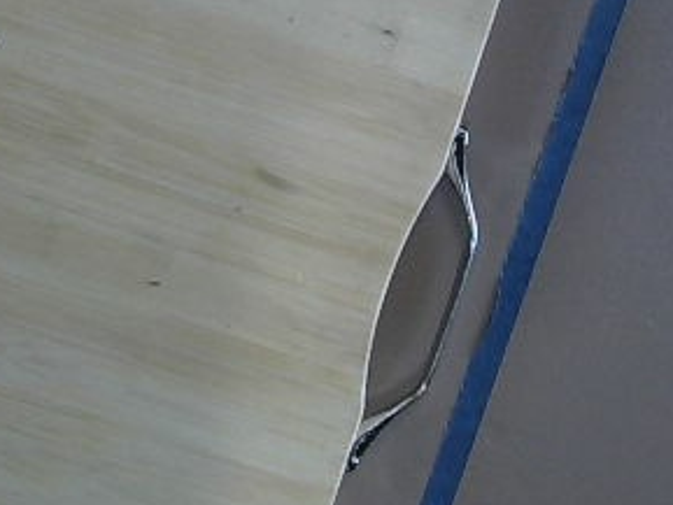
What's the distance to pixel (241, 434) from the camera position? Measure in millimeters. Number only. -> 348
What's the distance from my viewpoint to pixel (84, 399)? Measure in millimeters. Number only. -> 347
Please verify whether the lens is less than 800mm from pixel (119, 131). -> Yes.
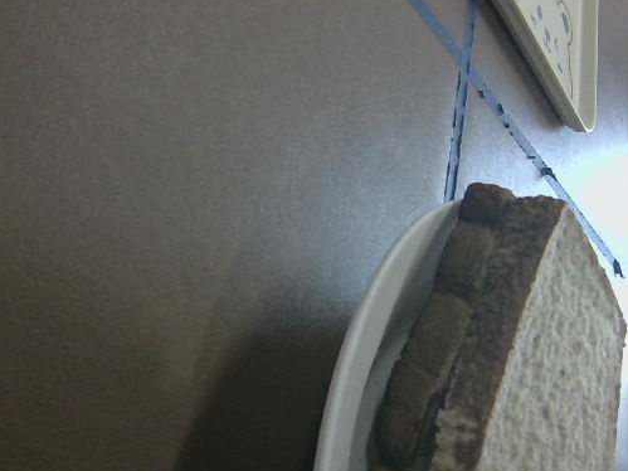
What's the distance to pixel (512, 359) from the camera position? Measure in millimeters. Number only. -> 146
What's the distance from my viewpoint to pixel (213, 249)? Measure in millimeters. Number only. -> 156
Please verify whether the lens is less than 400mm from pixel (407, 397). -> Yes.
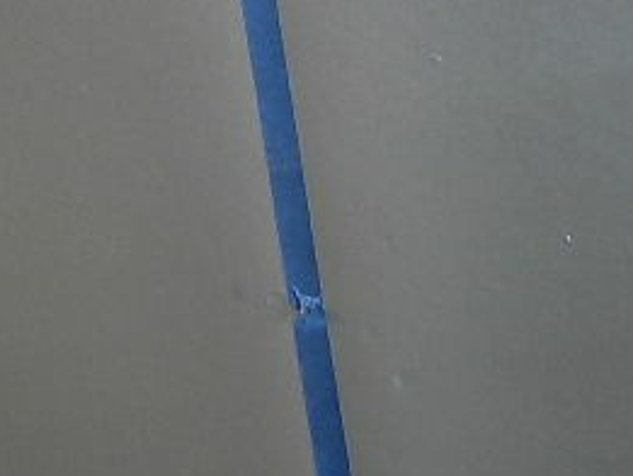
What's the distance to pixel (272, 397) from the camera position? Measure in millimeters. Number only. -> 327
What's the distance from my viewpoint to pixel (556, 404)? Measure in millimeters. Number only. -> 334
Please verify whether the lens is less than 700mm from pixel (614, 435). -> Yes.
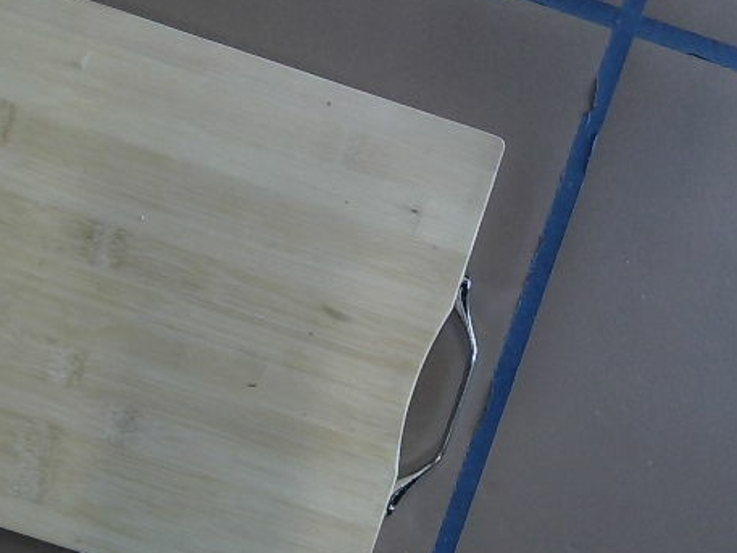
What's the distance to pixel (237, 223) from the camera position? Measure in millimeters. Number only. -> 336
What's the distance from my viewpoint to pixel (418, 355)? Measure in millimeters. Number only. -> 335
Please verify whether the lens is less than 800mm from pixel (223, 279). -> Yes.
